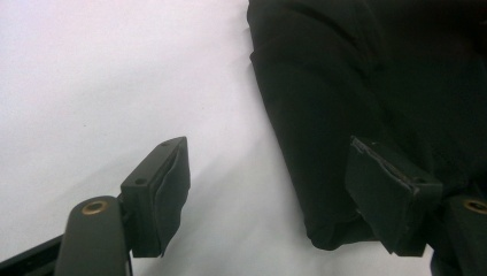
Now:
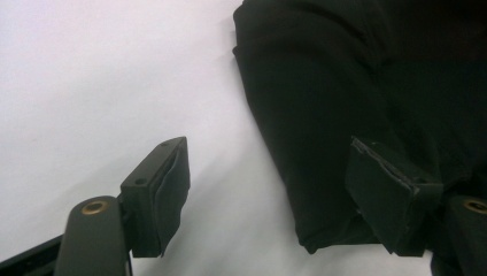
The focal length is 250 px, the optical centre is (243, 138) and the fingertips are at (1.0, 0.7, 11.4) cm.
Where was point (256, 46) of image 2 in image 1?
[266, 49]
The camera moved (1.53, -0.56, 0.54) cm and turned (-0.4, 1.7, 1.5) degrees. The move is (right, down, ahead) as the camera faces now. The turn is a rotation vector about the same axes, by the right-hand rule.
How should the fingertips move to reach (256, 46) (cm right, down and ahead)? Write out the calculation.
In image 1: (266, 49)
Lens distortion: small
With the camera's turn undone = (266, 49) rotated by (0.4, -1.7, -1.5) degrees = (256, 47)
Disparity in y = 47 - 46 = 1 px, too small to triangulate
Depth by eye ~ 15.8 cm
Right of the camera = (x - centre x) * depth / focal length = (256 - 243) * 15.8 / 250 = 0.8 cm
Down from the camera = (y - centre y) * depth / focal length = (46 - 138) * 15.8 / 250 = -5.8 cm
Offset = (right, down, depth) - fingertips = (0.8, -5.8, 15.8) - (1.0, 0.7, 11.4) = (-0.2, -6.5, 4.4) cm
Would the fingertips close on that exact spot? no
